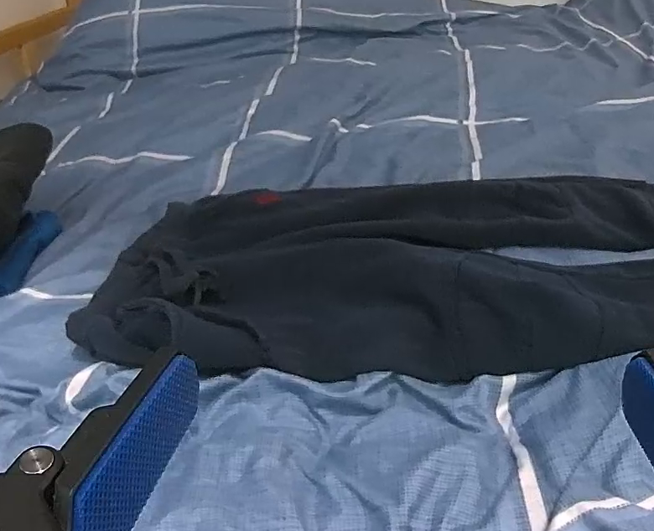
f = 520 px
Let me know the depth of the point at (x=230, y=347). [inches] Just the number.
13.0
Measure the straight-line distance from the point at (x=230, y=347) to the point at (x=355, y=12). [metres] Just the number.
0.872
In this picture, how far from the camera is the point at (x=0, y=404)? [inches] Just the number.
12.5
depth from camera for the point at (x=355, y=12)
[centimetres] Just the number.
97.8
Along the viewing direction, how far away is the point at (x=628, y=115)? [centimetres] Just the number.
55.9
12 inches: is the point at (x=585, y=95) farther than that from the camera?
yes
